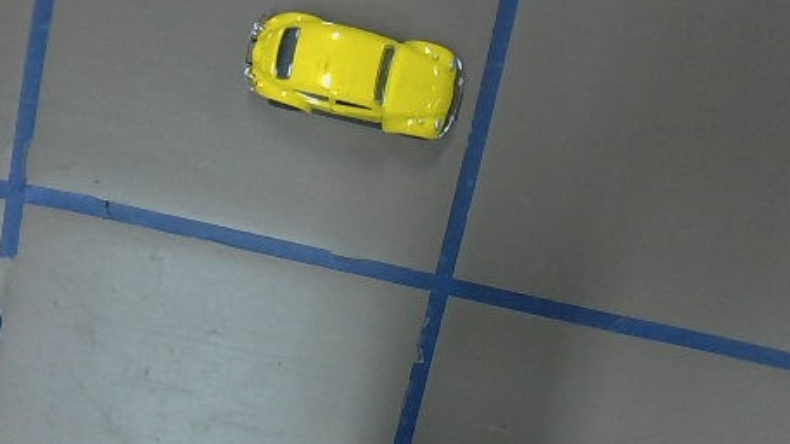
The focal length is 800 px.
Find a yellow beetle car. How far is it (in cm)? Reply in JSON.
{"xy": [306, 63], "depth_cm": 40.3}
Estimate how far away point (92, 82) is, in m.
0.433
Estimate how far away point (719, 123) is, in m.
0.433
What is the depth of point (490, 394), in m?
0.459
